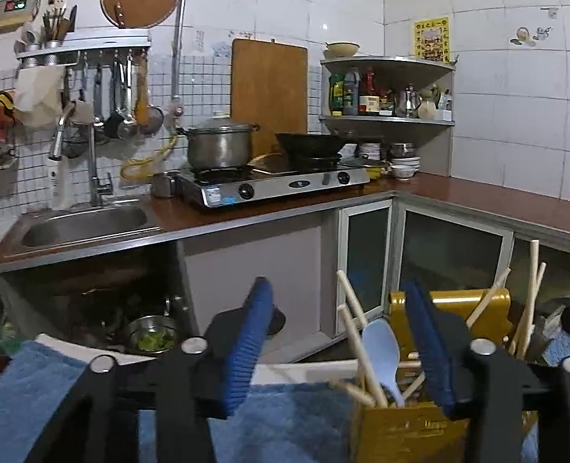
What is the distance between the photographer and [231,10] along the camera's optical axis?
126.9cm

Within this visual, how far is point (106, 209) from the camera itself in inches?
42.07

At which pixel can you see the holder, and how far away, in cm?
(401,442), 18.6 cm

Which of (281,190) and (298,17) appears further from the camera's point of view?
(298,17)

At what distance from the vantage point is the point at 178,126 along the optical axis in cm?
126.7

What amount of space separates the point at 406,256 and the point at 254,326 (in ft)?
4.506

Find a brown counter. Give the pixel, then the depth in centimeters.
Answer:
(521, 201), 111.1 centimeters

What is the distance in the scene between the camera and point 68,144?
1053 mm

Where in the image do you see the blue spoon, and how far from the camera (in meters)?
(382, 350), 0.226 meters

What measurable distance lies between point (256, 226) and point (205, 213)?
176mm

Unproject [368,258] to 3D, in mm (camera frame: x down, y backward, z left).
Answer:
(117, -1358, -352)

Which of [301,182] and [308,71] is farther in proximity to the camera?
[308,71]

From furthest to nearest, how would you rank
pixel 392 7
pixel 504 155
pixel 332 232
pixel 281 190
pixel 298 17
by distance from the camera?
pixel 392 7
pixel 298 17
pixel 504 155
pixel 332 232
pixel 281 190

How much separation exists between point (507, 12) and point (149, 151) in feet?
6.123

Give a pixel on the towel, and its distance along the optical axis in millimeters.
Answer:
(285, 449), 267 millimeters

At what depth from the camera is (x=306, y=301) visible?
1.310 m

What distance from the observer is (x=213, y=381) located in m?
0.075

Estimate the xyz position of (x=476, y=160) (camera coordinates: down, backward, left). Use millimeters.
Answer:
(-370, -1480, -1011)

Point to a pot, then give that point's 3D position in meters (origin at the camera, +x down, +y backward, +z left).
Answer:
[218,142], at (-0.296, -1.057, 0.231)

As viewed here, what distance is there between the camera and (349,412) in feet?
1.013

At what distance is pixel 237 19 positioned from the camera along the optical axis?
130.1 cm

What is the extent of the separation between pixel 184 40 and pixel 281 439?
1462mm
